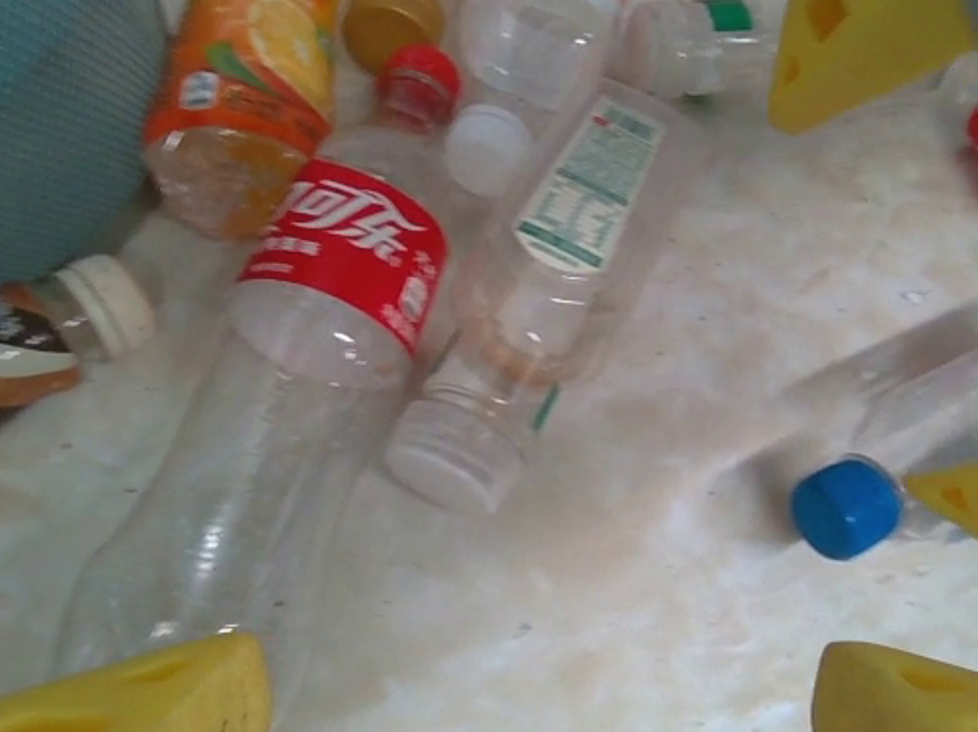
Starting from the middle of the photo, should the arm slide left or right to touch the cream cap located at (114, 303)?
left
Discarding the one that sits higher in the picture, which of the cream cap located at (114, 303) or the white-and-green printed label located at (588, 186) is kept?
the cream cap
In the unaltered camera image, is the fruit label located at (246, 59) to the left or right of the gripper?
left
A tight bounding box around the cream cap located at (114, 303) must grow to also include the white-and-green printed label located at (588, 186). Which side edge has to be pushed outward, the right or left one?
right
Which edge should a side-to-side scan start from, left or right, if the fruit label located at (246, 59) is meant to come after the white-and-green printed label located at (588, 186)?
right
